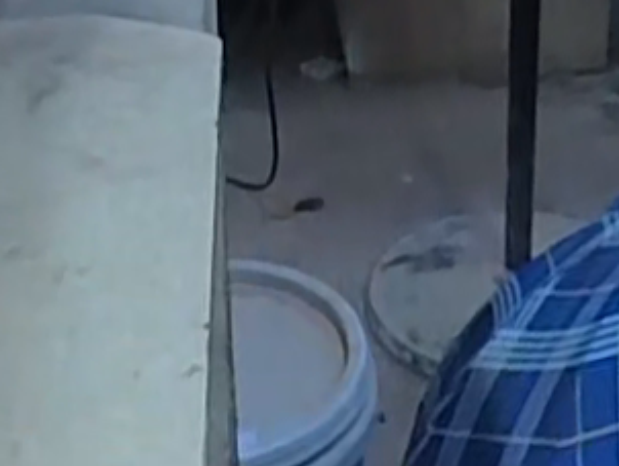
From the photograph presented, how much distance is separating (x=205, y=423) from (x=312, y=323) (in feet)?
1.923

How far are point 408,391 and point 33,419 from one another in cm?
105.4

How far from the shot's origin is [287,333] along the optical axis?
44.89 inches

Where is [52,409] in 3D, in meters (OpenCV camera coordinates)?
(-0.122, 0.084, 0.587)

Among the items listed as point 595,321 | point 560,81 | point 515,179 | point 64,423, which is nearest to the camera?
point 64,423

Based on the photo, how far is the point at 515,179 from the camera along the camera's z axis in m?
1.691

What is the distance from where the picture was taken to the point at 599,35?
2339mm

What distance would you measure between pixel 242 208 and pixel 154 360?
52.79 inches

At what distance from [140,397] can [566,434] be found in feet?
1.128

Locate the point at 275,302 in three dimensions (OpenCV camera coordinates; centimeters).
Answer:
(-3.2, 6.6, 117.1)

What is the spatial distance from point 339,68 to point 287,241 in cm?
55.7

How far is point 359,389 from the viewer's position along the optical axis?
107.1cm

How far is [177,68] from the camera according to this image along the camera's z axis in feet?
2.848

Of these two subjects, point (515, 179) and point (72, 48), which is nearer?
point (72, 48)

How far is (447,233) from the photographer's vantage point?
1.871 metres

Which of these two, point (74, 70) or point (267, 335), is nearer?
point (74, 70)

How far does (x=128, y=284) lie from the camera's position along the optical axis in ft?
2.205

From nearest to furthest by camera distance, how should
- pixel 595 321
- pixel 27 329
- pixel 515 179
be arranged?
pixel 27 329, pixel 595 321, pixel 515 179

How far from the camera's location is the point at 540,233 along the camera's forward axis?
1.911m

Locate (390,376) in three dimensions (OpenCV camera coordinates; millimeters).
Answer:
(104, 184, 1610)

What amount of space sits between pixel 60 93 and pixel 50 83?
0.019 meters

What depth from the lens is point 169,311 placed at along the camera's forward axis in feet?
2.123

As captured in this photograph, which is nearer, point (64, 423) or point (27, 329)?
point (64, 423)
